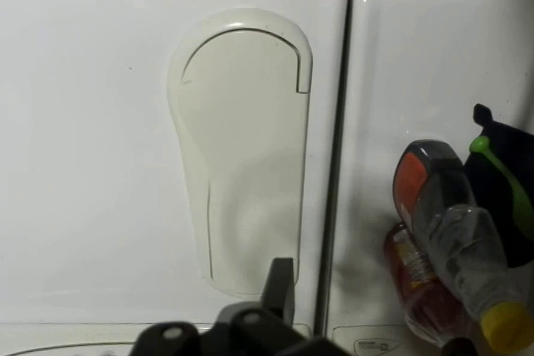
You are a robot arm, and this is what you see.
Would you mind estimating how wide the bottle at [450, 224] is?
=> 6.3 centimetres
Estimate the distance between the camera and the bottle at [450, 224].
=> 37.3 centimetres
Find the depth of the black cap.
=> 39.5 centimetres
